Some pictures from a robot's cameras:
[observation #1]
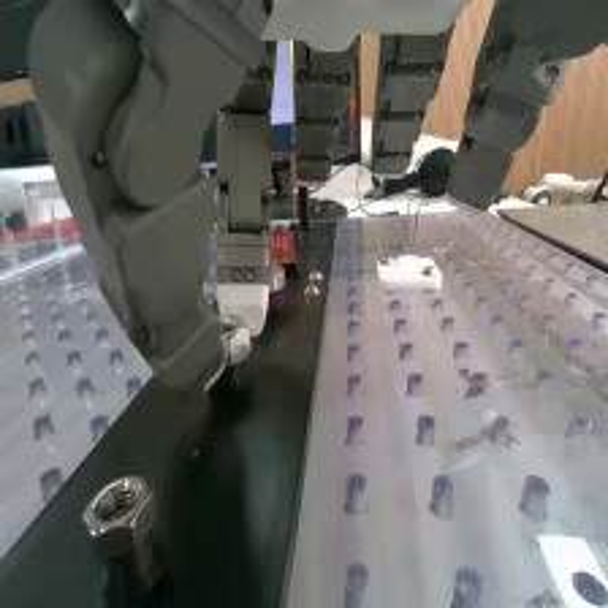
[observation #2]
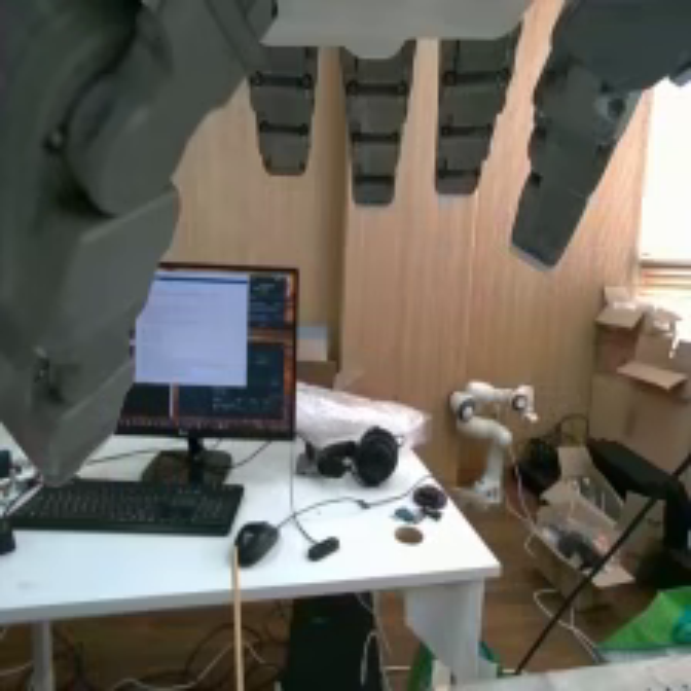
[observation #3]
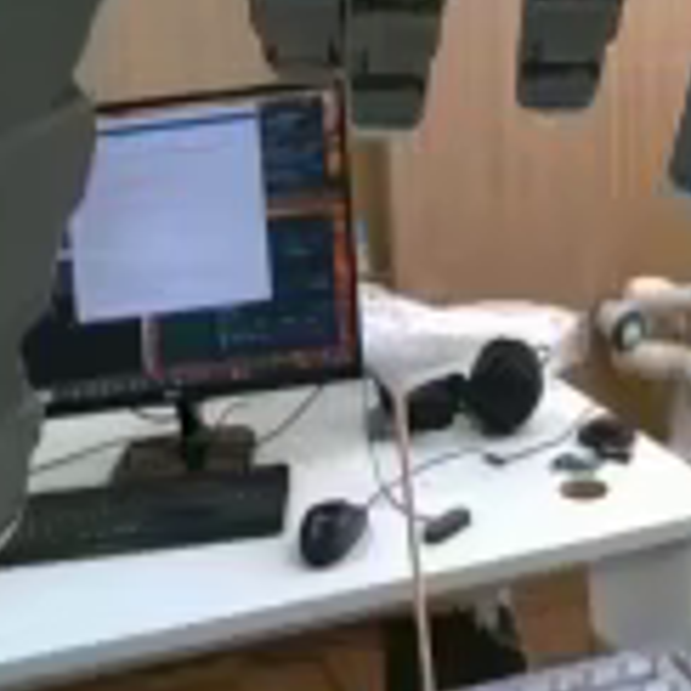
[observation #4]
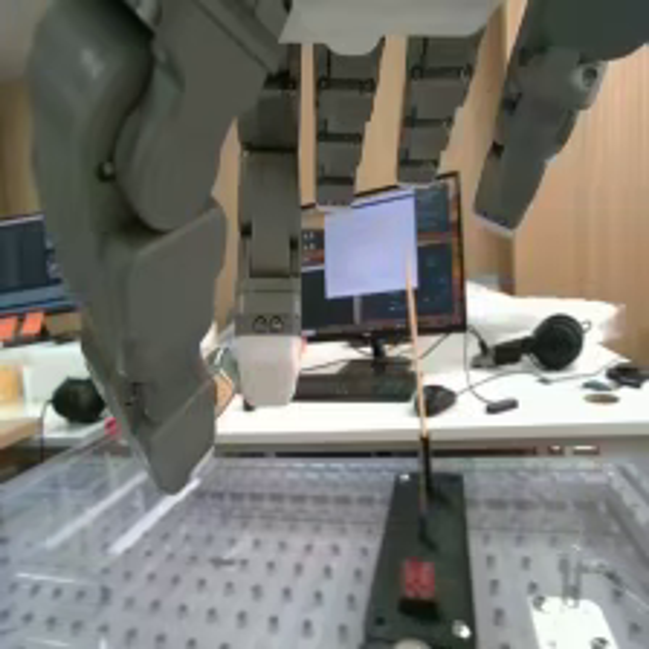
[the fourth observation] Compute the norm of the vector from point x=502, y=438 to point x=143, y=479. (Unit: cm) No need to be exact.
58cm

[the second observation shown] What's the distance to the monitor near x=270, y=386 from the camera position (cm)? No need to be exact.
103cm

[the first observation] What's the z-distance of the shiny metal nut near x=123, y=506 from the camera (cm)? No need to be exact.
8cm

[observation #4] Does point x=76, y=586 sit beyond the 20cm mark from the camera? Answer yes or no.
yes

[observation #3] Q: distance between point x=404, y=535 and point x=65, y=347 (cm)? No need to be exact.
53cm

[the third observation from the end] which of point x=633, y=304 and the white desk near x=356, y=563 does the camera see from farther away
point x=633, y=304

